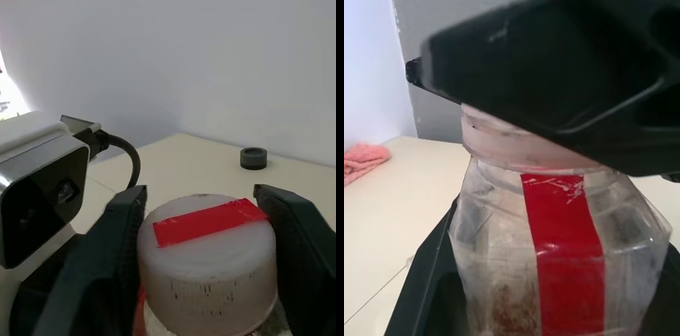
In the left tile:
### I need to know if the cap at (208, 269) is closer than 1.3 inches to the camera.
no

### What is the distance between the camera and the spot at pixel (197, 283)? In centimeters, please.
I'd say 6.7 centimeters.

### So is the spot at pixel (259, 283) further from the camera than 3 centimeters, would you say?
yes

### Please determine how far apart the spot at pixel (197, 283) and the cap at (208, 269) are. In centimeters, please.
I'd say 0.4 centimeters.

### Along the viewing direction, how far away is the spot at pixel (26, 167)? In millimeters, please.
About 83 millimeters.

